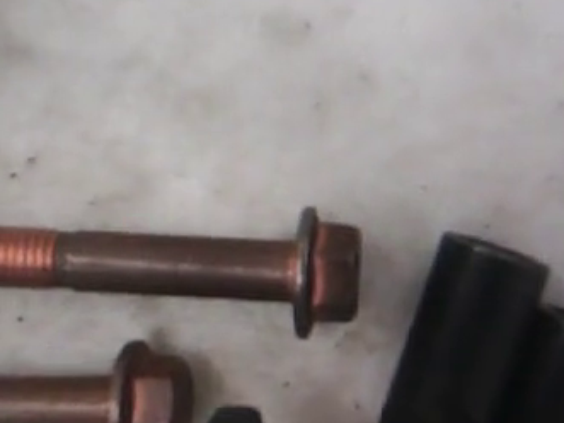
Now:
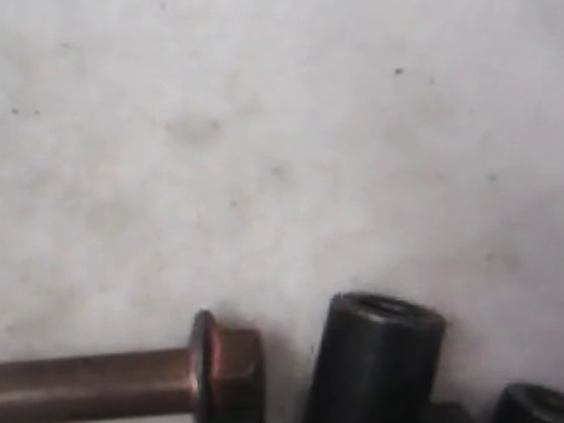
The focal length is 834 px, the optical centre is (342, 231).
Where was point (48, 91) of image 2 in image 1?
out of view
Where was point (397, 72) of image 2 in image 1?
out of view
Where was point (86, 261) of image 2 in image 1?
[168, 146]
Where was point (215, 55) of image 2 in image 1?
out of view
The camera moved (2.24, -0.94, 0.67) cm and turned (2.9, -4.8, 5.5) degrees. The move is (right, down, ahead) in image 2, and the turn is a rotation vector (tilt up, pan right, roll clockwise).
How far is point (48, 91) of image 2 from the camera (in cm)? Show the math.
In image 1: out of view, so can't triangulate
Estimated depth ≈ 12.8 cm
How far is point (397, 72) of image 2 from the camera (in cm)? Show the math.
In image 1: out of view, so can't triangulate
Estimated depth ≈ 12.6 cm
